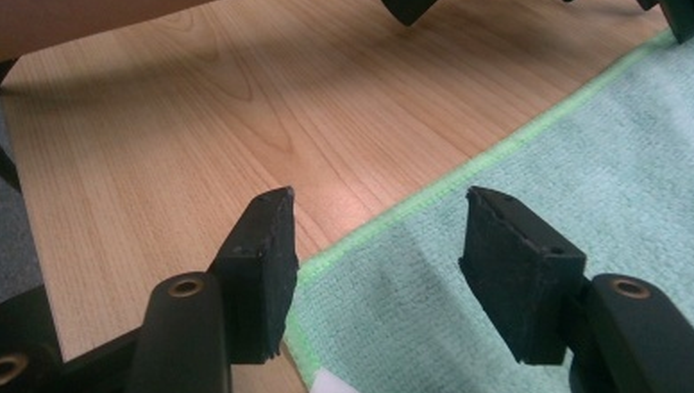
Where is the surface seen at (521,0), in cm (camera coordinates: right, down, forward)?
(10.1, -11.3, 22.3)

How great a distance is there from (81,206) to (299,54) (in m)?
0.122

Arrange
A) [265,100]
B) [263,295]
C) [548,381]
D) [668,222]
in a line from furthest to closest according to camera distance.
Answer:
[265,100], [668,222], [548,381], [263,295]

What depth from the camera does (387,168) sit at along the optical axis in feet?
0.509

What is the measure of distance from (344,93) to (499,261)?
0.400 feet

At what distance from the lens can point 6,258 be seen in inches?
34.26

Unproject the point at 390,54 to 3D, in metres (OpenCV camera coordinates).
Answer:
(0.022, -0.073, 0.198)

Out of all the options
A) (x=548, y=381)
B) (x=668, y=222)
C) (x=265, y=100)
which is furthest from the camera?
(x=265, y=100)

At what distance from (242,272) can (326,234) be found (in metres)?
0.073

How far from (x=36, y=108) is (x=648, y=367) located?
0.241m

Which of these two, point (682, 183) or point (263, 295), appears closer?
point (263, 295)

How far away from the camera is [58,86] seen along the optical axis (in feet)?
0.638

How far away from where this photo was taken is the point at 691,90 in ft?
0.570

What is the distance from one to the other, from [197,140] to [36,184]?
0.216 ft

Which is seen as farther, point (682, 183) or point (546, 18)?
point (546, 18)

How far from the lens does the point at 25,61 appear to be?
0.208 m

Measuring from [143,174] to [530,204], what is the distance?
0.152 m

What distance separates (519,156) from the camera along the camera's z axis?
156 mm

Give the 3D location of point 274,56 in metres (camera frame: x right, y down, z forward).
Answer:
(-0.038, -0.073, 0.201)

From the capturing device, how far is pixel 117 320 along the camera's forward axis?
12.4 centimetres

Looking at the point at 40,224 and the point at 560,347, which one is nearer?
the point at 560,347

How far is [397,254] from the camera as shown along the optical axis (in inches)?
5.24

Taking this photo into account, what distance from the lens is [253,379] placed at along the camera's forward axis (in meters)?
0.112
